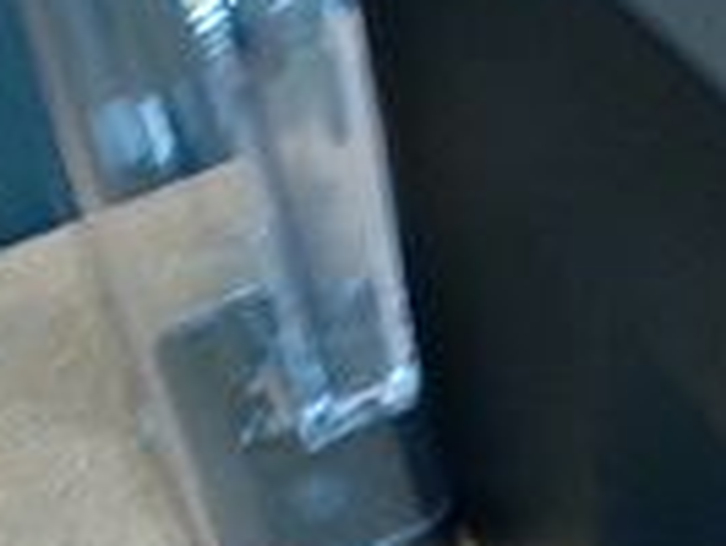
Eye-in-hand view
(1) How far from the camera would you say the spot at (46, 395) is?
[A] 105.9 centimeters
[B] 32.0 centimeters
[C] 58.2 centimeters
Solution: C
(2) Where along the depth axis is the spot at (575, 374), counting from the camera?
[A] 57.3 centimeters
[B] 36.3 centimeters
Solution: B
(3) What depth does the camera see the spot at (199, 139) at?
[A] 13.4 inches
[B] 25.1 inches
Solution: A
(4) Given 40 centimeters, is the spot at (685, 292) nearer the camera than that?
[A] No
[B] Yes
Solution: B
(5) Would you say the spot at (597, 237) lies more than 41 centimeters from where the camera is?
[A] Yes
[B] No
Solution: B
